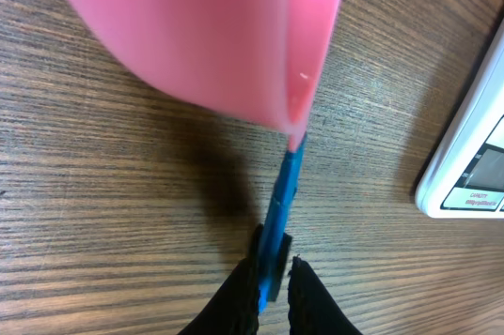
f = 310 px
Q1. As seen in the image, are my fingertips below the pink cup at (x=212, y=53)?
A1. Yes.

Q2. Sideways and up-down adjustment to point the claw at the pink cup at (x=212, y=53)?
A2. The offset is 1.6 cm left and 6.4 cm up.

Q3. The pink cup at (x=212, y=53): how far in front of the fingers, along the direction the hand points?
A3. Around 1.3 cm to go.

